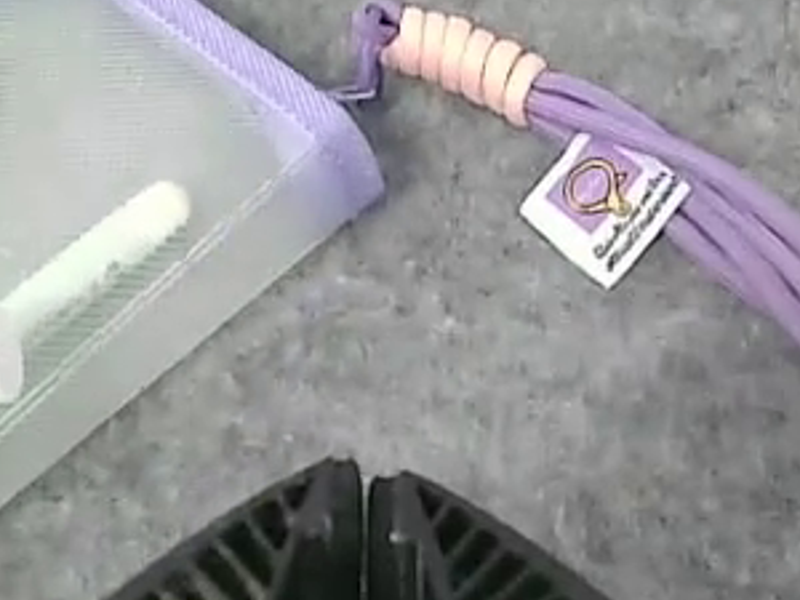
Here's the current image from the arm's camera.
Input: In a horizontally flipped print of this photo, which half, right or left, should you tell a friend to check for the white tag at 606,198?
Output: left
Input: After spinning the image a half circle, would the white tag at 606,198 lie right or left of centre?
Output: left
